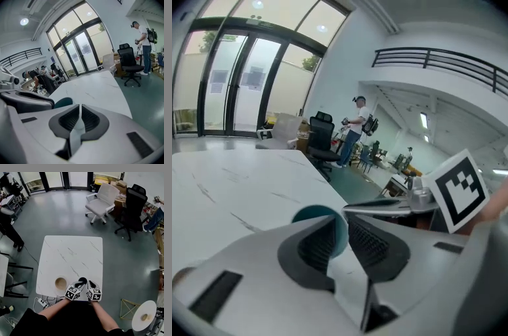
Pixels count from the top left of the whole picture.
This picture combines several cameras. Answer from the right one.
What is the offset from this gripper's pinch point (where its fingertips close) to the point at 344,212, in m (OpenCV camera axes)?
(-0.003, 0.017, 0.036)

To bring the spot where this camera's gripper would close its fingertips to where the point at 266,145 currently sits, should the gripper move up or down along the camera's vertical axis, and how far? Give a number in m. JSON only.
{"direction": "up", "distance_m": 0.352}

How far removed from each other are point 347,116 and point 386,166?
9.745 feet

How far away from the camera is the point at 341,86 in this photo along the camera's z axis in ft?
7.25

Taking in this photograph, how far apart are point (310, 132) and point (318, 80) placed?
1656mm

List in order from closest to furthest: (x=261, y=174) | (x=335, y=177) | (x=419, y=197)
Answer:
(x=419, y=197), (x=261, y=174), (x=335, y=177)

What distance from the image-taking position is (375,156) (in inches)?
172.78

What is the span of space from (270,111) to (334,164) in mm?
2071

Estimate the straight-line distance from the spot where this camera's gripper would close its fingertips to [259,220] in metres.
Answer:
0.22

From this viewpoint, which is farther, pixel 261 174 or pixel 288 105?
pixel 288 105

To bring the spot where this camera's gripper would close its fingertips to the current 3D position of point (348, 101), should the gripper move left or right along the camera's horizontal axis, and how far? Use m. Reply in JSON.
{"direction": "right", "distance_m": 0.248}

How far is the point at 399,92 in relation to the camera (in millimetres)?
2324

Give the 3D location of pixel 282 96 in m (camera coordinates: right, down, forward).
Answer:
(-1.395, -1.736, 1.881)

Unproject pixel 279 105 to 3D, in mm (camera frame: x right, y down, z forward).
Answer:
(-1495, -1537, 1966)

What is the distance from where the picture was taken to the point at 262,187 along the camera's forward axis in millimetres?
257

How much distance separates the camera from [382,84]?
2.04 m

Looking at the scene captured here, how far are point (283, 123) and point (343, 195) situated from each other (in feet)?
5.29

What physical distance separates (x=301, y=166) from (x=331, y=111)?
259.2 centimetres

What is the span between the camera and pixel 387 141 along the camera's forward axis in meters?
4.87

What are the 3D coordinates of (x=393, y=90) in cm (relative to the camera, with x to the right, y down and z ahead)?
(168.7, -246.9, 240.8)

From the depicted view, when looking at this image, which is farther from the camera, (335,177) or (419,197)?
(335,177)

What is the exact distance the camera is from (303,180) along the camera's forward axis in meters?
0.36

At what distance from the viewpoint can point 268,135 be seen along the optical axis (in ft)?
5.00

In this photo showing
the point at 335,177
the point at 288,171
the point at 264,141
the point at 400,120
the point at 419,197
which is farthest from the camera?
the point at 400,120

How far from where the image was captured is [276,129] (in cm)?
140.9

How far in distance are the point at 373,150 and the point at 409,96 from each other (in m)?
2.56

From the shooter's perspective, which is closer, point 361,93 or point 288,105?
point 288,105
